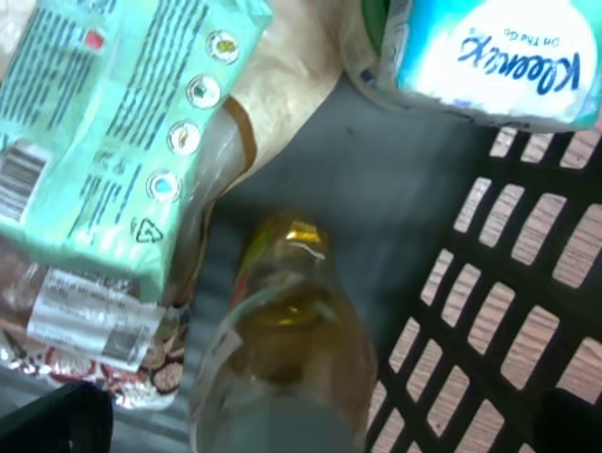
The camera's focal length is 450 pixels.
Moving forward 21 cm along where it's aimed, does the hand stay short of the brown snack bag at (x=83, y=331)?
no
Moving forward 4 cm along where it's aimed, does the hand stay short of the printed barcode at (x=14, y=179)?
yes
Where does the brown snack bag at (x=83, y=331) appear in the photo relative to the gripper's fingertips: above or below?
above
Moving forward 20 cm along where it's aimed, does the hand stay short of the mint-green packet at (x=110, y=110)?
no
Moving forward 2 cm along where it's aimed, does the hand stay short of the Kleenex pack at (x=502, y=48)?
yes
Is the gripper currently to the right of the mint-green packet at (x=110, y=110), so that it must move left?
yes
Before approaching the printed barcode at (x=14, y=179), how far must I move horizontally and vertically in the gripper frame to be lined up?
10.5 cm left and 2.6 cm up
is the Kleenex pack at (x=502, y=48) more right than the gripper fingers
yes
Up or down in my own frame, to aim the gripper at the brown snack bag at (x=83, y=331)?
down
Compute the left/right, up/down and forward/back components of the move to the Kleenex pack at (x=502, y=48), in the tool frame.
4.3 cm right, 6.9 cm up and 4.1 cm forward
